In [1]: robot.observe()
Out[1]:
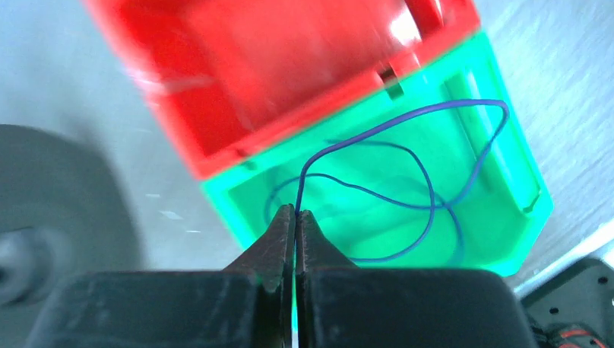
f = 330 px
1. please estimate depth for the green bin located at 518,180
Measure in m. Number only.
0.196
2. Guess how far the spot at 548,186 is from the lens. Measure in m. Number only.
0.233
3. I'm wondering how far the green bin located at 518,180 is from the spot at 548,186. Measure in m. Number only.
0.060
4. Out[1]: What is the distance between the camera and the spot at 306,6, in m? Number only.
0.227
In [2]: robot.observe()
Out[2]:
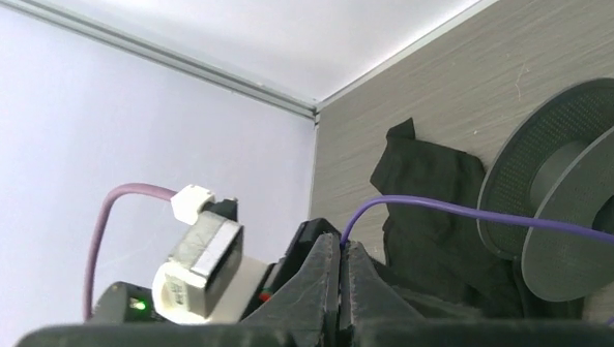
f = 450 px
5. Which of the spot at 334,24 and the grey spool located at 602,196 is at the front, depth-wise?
grey spool located at 602,196
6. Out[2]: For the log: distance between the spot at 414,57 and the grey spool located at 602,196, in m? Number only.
0.550
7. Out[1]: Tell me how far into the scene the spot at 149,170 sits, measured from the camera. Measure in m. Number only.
0.302
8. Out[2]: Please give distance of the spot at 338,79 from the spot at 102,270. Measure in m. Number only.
0.625
